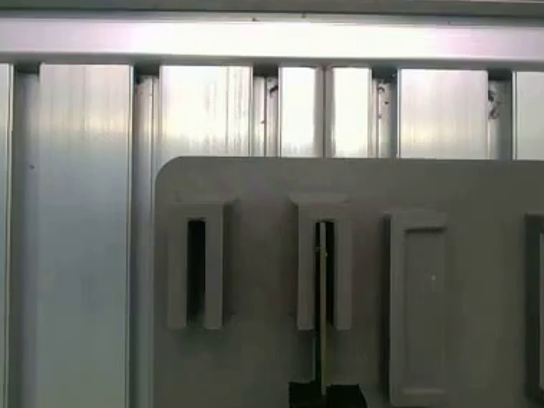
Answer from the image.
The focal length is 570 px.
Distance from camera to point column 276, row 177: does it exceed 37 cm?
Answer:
No
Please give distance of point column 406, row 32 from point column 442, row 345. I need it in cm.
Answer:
10.3
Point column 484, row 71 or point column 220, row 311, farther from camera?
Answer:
point column 484, row 71
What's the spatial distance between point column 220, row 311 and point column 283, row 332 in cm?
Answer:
3.1
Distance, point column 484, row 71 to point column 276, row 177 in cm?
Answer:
8.0
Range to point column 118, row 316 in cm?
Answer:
18.9
